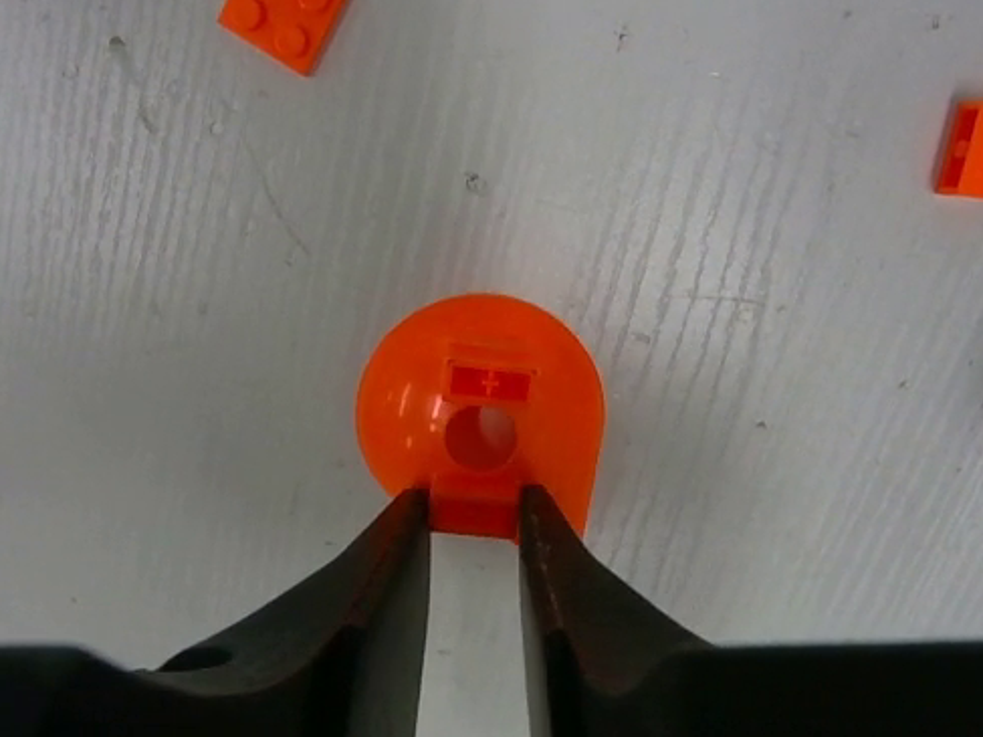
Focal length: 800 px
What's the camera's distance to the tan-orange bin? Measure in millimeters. 137
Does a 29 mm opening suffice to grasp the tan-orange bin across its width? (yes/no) no
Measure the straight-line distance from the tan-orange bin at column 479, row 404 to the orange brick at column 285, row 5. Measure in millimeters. 73
